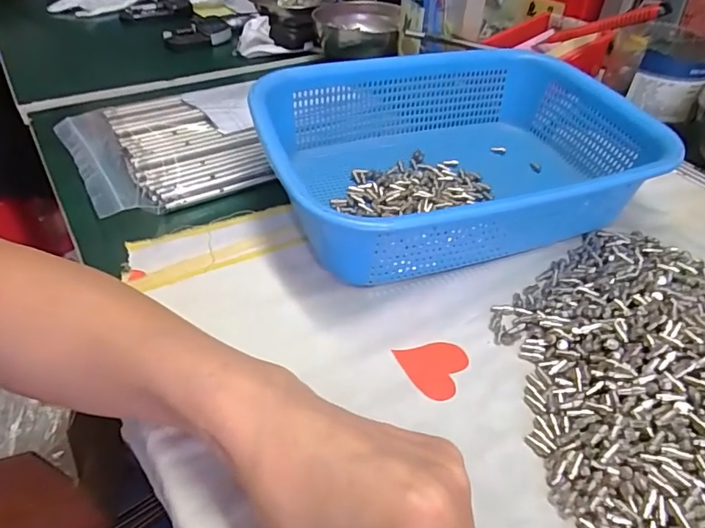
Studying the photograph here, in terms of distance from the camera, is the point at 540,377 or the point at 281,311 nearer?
the point at 540,377

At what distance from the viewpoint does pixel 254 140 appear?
0.428 m

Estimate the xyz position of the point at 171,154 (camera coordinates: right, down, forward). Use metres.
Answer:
(-0.150, -0.092, 0.414)

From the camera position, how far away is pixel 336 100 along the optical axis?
16.29 inches

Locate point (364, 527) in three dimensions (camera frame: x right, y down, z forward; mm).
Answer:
(4, 84, 156)

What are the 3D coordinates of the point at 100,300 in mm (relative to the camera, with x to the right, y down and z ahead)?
(-125, 18, 249)

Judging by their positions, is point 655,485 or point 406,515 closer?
point 406,515

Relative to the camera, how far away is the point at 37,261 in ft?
0.901

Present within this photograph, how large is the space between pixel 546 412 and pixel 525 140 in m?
0.302

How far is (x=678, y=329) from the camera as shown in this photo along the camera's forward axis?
26.3cm

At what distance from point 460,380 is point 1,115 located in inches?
43.11

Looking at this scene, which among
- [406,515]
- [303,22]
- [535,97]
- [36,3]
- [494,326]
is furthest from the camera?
[36,3]

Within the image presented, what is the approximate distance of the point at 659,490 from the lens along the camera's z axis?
8.40 inches

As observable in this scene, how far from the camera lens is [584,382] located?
0.260 metres

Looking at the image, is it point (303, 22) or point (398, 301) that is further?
point (303, 22)

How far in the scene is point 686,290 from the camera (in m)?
0.288

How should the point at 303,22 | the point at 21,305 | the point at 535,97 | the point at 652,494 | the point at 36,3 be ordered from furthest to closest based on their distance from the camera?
the point at 36,3 > the point at 303,22 > the point at 535,97 > the point at 21,305 > the point at 652,494

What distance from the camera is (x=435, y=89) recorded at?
0.438 metres

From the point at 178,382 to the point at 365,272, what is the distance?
146 mm

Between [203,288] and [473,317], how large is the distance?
17.4cm

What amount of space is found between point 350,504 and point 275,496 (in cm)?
2.8

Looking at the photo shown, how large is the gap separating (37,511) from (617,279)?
72.9cm

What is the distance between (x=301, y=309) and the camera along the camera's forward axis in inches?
12.19
